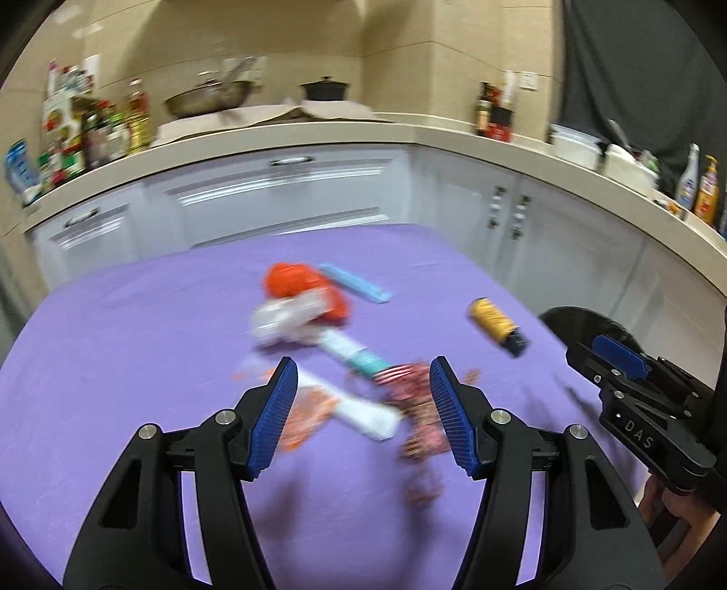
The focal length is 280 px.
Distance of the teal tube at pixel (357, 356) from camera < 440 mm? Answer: Yes
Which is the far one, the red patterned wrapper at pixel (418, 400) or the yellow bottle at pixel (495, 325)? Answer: The yellow bottle
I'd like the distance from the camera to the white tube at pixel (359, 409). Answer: Approximately 185 mm
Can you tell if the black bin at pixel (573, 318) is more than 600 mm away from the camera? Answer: No
